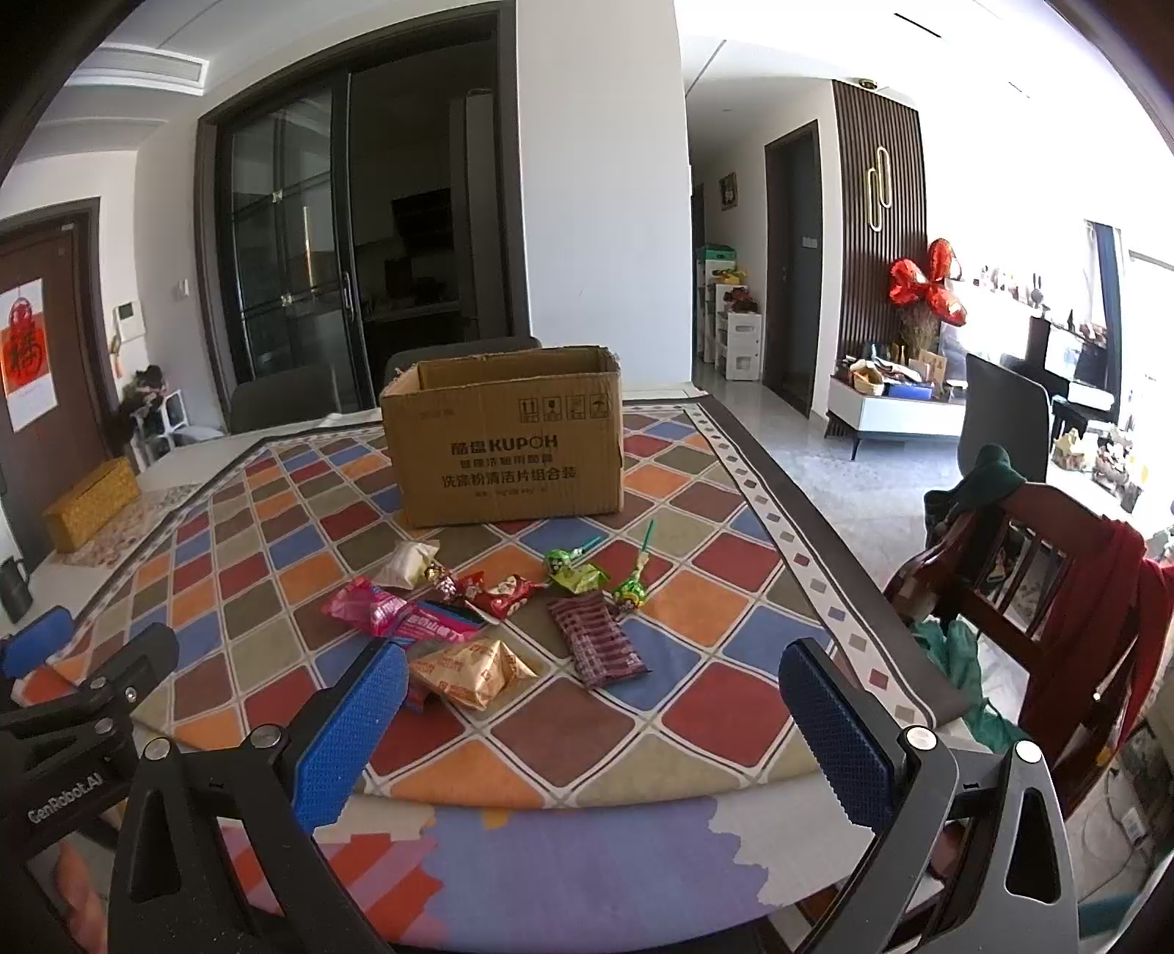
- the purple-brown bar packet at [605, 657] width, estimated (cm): 3.9
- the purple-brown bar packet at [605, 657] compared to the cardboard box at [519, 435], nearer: purple-brown bar packet
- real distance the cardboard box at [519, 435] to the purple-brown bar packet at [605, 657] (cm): 22.0
